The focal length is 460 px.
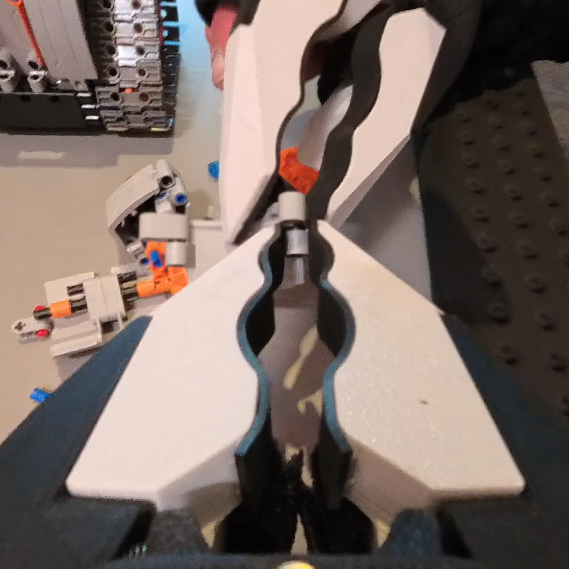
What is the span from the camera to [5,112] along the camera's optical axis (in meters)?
0.274

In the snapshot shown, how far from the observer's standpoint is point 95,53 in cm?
26.2

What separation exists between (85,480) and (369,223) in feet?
0.774

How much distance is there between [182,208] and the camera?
23.3 cm

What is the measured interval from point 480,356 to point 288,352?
0.151 m

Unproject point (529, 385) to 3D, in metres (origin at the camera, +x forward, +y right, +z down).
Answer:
(0.208, 0.111, 0.045)

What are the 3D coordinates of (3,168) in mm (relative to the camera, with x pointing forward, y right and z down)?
(280, -169, -71)

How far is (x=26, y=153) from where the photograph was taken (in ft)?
0.943

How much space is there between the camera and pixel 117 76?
0.868 feet

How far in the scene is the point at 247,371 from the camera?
0.082 m

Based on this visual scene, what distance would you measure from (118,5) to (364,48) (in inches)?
6.77

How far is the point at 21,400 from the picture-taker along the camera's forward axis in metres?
0.210

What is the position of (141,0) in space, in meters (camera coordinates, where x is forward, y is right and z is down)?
(0.258, -0.081, -0.162)

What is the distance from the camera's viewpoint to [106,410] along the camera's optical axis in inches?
2.99

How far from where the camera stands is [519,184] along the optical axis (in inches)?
10.84
